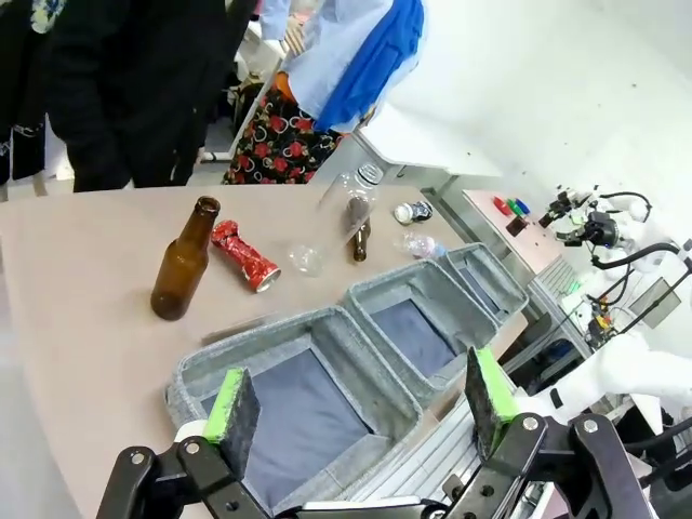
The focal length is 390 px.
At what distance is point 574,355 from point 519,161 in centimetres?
197.2

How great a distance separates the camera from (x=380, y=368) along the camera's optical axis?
55.7 centimetres

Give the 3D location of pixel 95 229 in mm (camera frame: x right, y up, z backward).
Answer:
(-380, 54, -506)

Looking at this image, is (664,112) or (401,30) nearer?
(401,30)

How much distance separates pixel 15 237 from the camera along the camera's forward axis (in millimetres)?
409

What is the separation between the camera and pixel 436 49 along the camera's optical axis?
239.4 cm

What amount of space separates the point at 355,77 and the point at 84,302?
103.4cm

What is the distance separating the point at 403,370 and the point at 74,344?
0.453 m

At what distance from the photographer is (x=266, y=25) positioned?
1.060 metres

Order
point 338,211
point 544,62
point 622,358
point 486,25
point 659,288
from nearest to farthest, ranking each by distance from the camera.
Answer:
point 338,211 → point 622,358 → point 659,288 → point 486,25 → point 544,62

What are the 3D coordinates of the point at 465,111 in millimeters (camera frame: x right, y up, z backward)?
(1048, 1368, -3202)

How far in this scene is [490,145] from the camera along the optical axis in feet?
11.627

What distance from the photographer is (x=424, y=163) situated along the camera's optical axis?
5.268 feet

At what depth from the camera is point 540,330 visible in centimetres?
203.3

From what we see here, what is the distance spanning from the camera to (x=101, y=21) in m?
0.429

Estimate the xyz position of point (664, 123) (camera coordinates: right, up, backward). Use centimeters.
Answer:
(278.6, 124.9, -246.3)

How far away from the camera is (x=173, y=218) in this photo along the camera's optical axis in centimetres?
61.5

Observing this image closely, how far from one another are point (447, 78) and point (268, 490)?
117.87 inches

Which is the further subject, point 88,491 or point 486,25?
point 486,25

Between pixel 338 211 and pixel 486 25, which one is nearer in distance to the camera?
pixel 338 211

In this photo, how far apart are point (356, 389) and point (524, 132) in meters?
3.509

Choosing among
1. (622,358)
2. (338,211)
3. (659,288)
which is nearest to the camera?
(338,211)

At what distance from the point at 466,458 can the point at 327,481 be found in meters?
0.488
